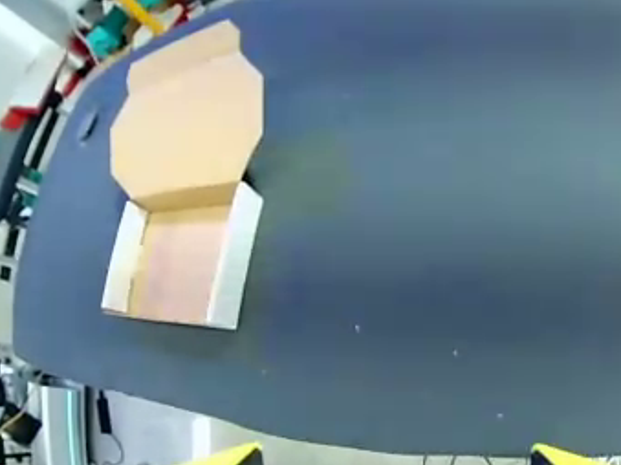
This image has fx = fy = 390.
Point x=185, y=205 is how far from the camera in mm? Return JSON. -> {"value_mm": 454}
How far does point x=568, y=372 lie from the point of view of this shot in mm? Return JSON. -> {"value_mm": 233}
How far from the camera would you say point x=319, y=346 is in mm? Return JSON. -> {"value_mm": 332}
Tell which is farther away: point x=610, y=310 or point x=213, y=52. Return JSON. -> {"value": "point x=213, y=52"}
